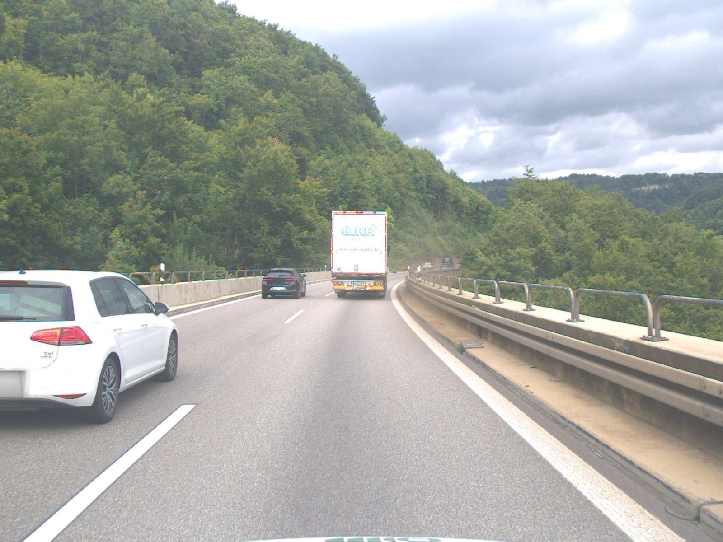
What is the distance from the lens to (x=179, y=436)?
6595mm

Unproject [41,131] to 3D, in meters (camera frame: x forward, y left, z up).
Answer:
(60.16, 26.68, 11.07)

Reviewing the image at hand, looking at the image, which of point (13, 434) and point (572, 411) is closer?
point (13, 434)

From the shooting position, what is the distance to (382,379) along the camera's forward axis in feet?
33.1

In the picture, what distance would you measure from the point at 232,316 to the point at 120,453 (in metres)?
16.5

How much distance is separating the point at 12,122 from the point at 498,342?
59.4 m

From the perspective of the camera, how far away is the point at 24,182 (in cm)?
4973

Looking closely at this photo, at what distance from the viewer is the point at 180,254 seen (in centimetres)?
5685

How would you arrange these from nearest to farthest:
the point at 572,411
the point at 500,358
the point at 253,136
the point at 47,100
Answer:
the point at 572,411
the point at 500,358
the point at 47,100
the point at 253,136

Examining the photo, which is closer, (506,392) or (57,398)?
(57,398)

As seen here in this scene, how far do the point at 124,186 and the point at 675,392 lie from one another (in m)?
58.4

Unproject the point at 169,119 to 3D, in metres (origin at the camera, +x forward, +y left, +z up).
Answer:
(66.49, 17.60, 13.31)

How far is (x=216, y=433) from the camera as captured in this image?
672 cm

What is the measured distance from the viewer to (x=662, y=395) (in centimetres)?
615

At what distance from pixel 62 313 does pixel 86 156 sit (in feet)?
192

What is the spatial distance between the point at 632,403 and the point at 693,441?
122cm

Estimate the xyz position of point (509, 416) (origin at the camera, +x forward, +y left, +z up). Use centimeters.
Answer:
(765, -154, -145)

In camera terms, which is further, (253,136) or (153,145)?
(253,136)

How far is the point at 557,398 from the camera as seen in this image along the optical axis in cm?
807

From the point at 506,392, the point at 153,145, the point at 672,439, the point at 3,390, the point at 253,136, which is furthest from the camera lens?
the point at 253,136

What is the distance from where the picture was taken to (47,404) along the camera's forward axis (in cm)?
557

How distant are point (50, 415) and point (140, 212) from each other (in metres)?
53.9

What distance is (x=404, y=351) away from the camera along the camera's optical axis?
13541mm
